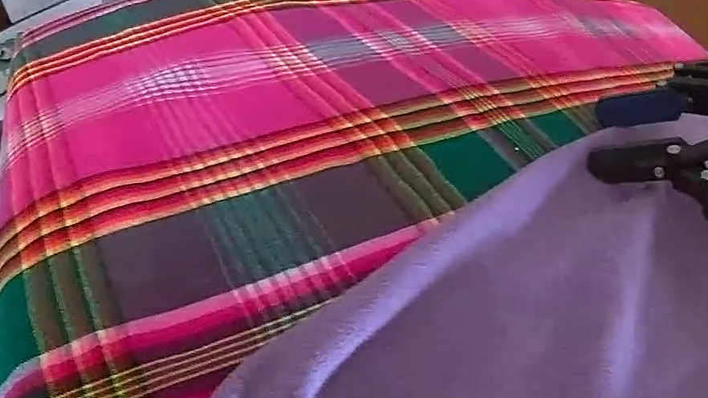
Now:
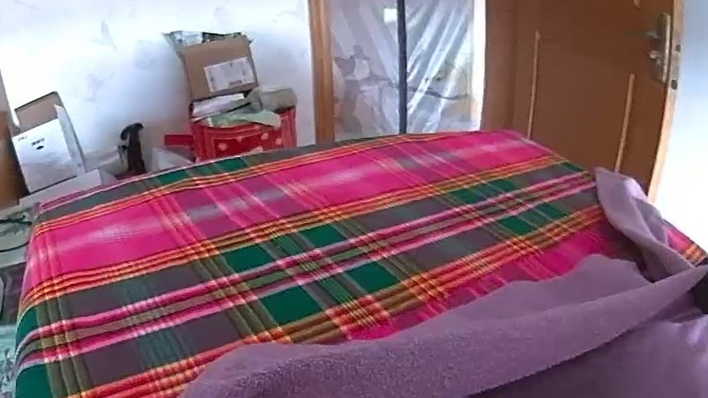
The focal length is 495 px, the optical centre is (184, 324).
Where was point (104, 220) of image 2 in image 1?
[152, 53]
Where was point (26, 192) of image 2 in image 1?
[7, 23]
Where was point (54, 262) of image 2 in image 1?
[60, 149]
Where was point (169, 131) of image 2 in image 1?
out of view
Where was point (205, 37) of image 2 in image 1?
out of view
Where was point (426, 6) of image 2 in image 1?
out of view
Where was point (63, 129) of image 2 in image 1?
out of view
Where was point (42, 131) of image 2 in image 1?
out of view
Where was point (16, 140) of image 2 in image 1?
out of view
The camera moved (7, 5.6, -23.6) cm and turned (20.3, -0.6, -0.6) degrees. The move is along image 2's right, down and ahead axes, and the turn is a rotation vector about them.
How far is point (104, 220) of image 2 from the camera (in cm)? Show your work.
Match in image 1: (152, 53)
Lens distortion: too large to triangulate
Estimated depth ≈ 50.4 cm
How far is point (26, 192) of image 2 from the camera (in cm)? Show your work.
Match in image 1: (7, 23)
Lens distortion: too large to triangulate
Estimated depth ≈ 142.4 cm
